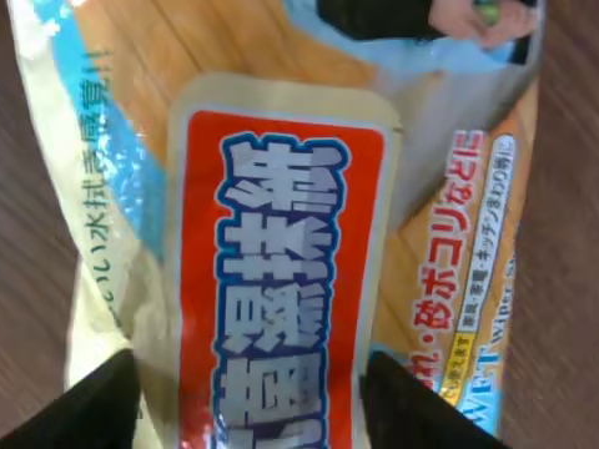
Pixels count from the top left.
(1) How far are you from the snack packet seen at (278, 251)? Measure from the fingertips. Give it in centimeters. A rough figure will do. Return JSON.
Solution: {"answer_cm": 3}
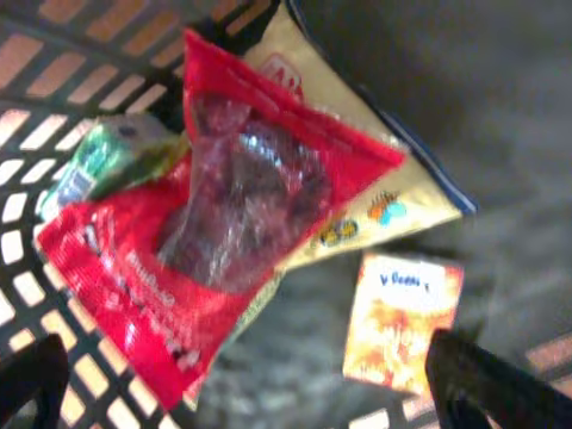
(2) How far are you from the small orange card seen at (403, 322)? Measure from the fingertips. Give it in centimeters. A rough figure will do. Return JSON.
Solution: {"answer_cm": 14}
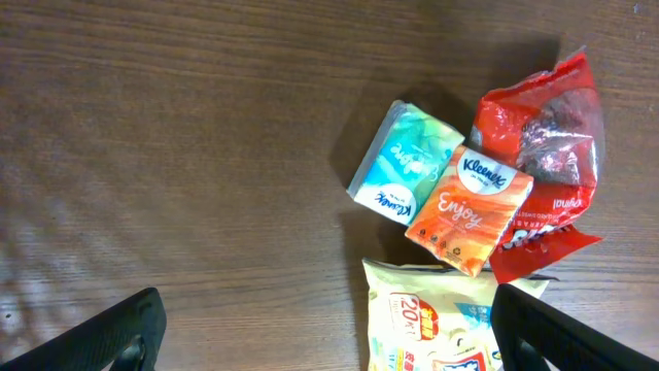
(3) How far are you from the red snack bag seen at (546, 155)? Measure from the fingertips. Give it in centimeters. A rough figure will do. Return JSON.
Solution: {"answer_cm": 21}
